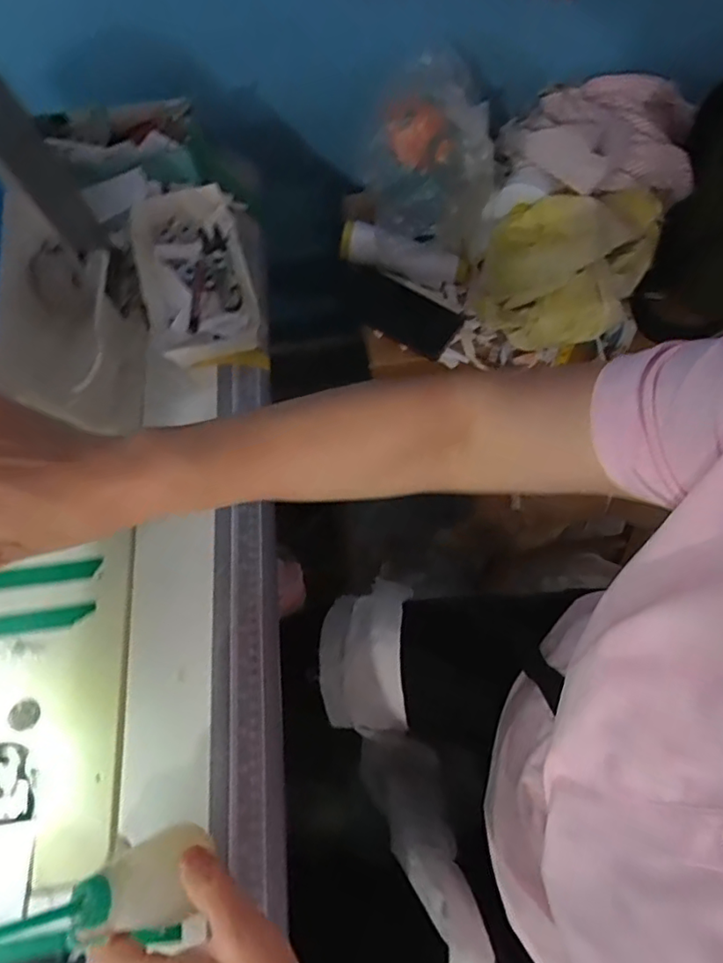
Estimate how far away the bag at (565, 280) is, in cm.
71.8
